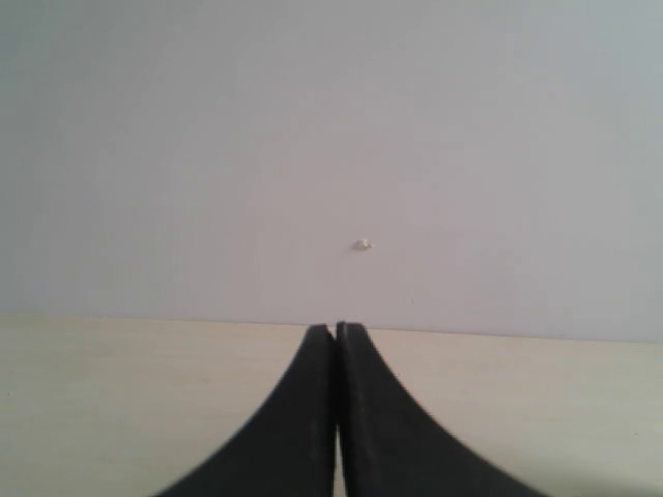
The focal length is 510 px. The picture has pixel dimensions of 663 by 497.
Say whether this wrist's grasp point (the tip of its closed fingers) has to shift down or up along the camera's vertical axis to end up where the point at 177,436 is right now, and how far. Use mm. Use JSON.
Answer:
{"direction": "down", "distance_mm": 163}

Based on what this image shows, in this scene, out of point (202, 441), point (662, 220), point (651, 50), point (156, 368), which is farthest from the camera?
point (662, 220)

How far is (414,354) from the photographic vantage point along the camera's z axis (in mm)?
673

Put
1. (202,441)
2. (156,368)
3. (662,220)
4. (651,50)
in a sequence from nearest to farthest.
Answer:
(202,441), (156,368), (651,50), (662,220)

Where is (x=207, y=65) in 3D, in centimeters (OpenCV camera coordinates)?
(-13.9, -18.2, 58.2)

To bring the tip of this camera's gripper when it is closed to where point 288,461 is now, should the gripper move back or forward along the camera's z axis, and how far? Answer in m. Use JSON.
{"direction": "back", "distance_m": 0.053}

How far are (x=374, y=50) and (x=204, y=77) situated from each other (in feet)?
0.650

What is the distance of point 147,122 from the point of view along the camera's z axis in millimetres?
598

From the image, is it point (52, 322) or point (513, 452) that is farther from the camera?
point (52, 322)

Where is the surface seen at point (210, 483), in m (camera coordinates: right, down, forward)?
(-0.014, 0.031, 0.061)

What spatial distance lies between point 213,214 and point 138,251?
0.353 feet

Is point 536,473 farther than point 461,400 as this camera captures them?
No

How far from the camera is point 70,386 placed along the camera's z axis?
0.531 meters

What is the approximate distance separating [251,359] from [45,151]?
0.343 m

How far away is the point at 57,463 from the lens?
0.427 m

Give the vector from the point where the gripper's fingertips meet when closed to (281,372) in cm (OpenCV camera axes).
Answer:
(-5.8, 13.9, 47.7)

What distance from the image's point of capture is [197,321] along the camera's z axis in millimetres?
697

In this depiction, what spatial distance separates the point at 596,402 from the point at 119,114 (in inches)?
25.69

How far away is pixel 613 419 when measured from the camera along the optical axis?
1.897ft

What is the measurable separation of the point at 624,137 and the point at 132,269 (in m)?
0.655

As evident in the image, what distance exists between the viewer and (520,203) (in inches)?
26.83

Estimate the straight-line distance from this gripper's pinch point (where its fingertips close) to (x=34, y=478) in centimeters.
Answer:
41.0

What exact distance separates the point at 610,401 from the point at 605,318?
0.176m

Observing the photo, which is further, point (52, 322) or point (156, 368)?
point (52, 322)

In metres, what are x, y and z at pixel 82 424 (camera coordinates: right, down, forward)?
(-0.229, 0.184, 0.478)

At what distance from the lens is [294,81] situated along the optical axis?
59.7cm

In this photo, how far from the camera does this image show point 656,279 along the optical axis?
0.742 meters
